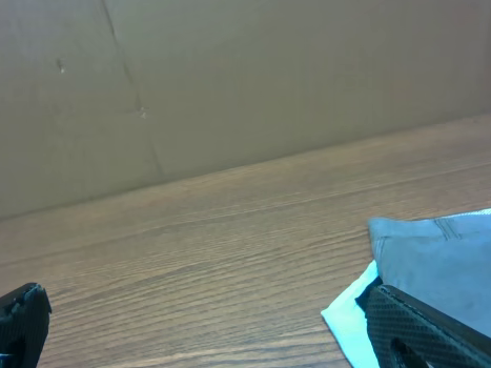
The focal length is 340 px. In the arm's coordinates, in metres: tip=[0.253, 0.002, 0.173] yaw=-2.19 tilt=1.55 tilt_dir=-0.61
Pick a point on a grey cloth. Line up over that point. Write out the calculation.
Grey cloth: pixel (464, 261)
Where the gripper would land: below the picture
Gap right in the picture ≈ 0.199 m
Gap up in the picture ≈ 0.179 m
Picture right, in the arm's axes = (cos(yaw), sin(yaw)) = (cos(-2.19), sin(-2.19)) = (-0.580, -0.814)
Picture up, in the arm's axes = (-sin(yaw), cos(yaw)) = (0.814, -0.580)
Move = gap right × picture right + gap up × picture up = 0.199 × (-0.580, -0.814) + 0.179 × (0.814, -0.580) = (0.030, -0.266) m
Goal = tip + move = (0.253, 0.002) + (0.030, -0.266) = (0.283, -0.264) m
Distance to move = √(0.030² + (-0.266)²) = 0.268 m
Lined up already (within 0.02 m)? 0.268 ≥ 0.02, so no
